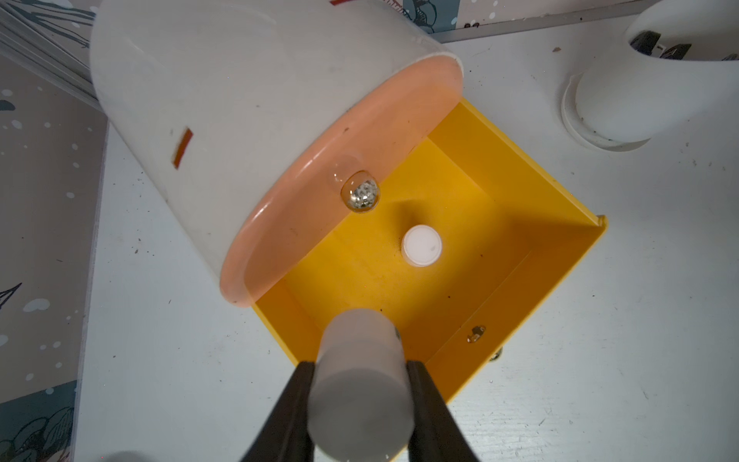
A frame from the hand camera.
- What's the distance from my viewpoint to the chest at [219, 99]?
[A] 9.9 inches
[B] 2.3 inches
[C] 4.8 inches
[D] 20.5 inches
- C
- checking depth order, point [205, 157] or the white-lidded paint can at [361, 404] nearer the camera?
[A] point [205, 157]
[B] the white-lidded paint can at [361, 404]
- B
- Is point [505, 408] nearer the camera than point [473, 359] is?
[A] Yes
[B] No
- B
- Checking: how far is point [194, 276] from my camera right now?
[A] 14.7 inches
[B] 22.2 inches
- A
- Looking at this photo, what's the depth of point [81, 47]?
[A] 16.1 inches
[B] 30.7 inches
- A
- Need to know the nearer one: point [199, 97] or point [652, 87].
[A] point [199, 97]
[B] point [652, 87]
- A
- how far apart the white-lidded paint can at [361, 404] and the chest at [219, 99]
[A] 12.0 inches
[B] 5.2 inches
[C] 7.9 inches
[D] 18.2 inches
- B
